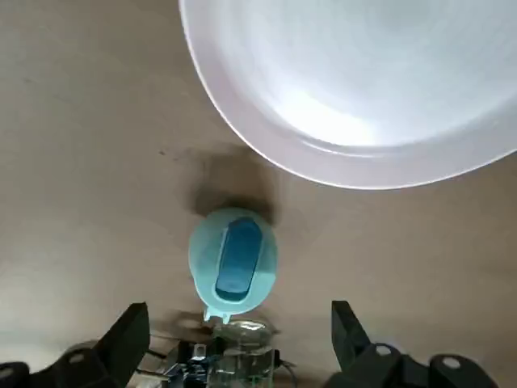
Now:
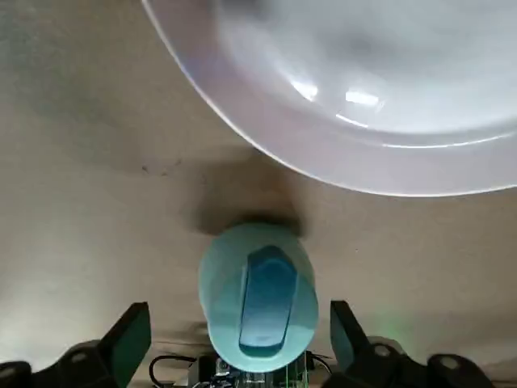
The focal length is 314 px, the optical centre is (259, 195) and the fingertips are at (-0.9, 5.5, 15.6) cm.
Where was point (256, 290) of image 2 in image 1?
[233, 246]
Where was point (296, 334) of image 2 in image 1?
[258, 286]
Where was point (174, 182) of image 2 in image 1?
[180, 166]
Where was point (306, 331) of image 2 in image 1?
[265, 285]
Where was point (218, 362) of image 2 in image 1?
[195, 348]
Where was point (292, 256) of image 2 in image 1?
[261, 228]
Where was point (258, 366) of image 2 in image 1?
[228, 308]
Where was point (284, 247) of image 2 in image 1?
[256, 220]
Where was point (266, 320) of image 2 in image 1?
[237, 269]
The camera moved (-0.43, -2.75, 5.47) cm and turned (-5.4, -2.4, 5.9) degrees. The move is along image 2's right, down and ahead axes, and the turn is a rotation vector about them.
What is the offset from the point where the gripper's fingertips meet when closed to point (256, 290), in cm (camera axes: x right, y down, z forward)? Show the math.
Match in image 1: (233, 246)
Lens distortion: small
Corrected for the turn = (233, 246) rotated by (5.4, 2.4, -5.9) degrees = (250, 218)
Parallax in y = 218 − 290 = -72 px
Pixels from centre = 218 − 195 = 23 px
Depth = (focal length × move down − pixels from centre × move ahead) / parallax = (314 × (-2.75) − 23 × 5.47) / (-72) = (-863.5 − 125.81) / (-72) = -989.31 / (-72) = 13.7 cm
Right of the camera = (x − centre x) × depth / focal length = (256 − 259) × 13.7 / 314 = -0.1 cm
Down from the camera = (y − centre y) × depth / focal length = (290 − 195) × 13.7 / 314 = 4.1 cm
From the fingertips = (right, down, depth) − fingertips = (-0.1, 4.1, 13.7) − (-0.9, 5.5, 15.6) = (0.8, -1.4, -1.9) cm
Would the fingertips close on that exact spot? maybe
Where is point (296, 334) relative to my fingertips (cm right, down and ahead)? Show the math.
Match in image 1: (258, 286)
Lens distortion: small
Corrected for the turn = (258, 286) rotated by (5.4, 2.4, -5.9) degrees = (279, 254)
Parallax in y = 254 − 334 = -80 px
Pixels from centre = 254 − 195 = 59 px
Depth = (focal length × move down − pixels from centre × move ahead) / parallax = (314 × (-2.75) − 59 × 5.47) / (-80) = (-863.5 − 322.73) / (-80) = -1186.23 / (-80) = 14.8 cm
Right of the camera = (x − centre x) × depth / focal length = (296 − 259) × 14.8 / 314 = 1.7 cm
Down from the camera = (y − centre y) × depth / focal length = (334 − 195) × 14.8 / 314 = 6.6 cm
From the fingertips = (right, down, depth) − fingertips = (1.7, 6.6, 14.8) − (-0.9, 5.5, 15.6) = (2.6, 1.1, -0.8) cm
Would the fingertips close on that exact spot? maybe
